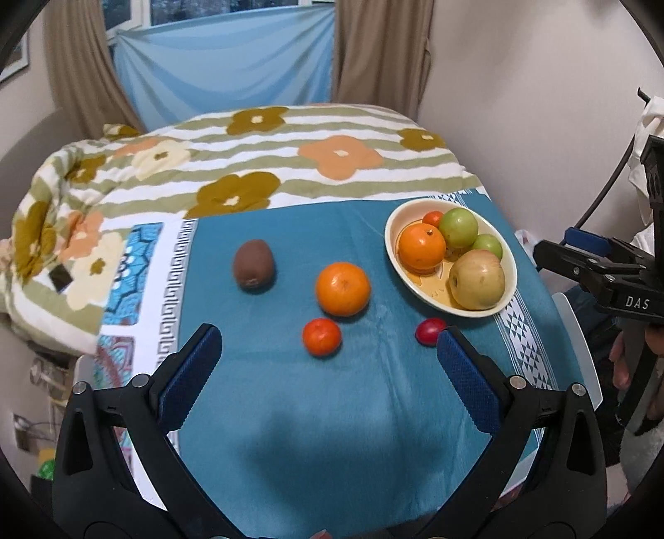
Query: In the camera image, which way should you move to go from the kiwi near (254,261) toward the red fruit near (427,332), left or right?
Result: Right
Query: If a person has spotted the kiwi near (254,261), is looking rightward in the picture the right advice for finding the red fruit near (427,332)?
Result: Yes
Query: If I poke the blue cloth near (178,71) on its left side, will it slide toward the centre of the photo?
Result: Yes
